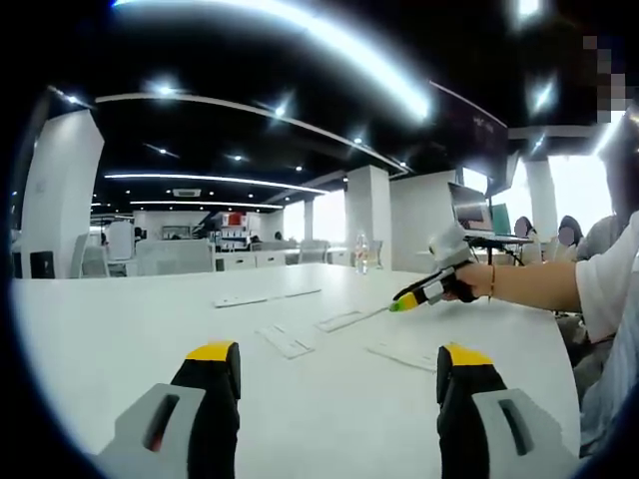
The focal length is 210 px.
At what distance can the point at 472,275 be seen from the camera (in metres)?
0.317

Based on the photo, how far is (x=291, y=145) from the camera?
366.5cm

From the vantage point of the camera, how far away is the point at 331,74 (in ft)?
6.168

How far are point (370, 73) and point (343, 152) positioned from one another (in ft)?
7.149

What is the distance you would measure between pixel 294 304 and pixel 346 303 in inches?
4.69

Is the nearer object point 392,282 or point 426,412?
point 426,412

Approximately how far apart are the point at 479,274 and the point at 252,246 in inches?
173.84

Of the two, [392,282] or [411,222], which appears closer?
[392,282]

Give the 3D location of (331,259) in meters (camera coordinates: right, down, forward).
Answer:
(-0.028, 0.204, 3.192)

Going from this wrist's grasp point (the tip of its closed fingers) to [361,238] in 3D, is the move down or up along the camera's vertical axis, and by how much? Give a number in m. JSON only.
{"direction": "up", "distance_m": 0.086}

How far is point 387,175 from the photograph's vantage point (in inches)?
177.90

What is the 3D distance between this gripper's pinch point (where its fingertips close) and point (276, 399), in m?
0.101

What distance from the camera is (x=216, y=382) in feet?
0.206

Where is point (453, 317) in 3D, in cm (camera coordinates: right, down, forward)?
(21.6, 12.9, 32.1)

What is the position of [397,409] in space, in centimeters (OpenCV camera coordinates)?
(5.3, 13.5, 13.0)

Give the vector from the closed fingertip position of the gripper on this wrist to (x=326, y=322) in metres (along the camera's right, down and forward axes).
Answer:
(-0.009, 0.080, 0.222)

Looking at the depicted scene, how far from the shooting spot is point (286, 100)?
2.355 m

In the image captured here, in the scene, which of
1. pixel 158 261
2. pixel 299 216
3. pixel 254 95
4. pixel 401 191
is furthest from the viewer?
pixel 299 216

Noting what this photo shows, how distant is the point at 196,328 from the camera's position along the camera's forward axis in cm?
27.5

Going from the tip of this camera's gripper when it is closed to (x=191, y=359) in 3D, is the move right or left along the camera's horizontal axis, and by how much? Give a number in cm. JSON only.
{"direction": "left", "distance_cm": 6.5}

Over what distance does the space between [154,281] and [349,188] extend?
4.401m

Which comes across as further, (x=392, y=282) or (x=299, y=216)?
(x=299, y=216)

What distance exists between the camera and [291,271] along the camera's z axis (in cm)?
100.6

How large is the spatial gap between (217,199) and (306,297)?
6475 millimetres

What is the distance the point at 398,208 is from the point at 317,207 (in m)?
2.365

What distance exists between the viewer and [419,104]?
2.153 metres

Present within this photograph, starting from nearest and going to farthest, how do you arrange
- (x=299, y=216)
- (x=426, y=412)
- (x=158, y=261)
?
(x=426, y=412)
(x=158, y=261)
(x=299, y=216)
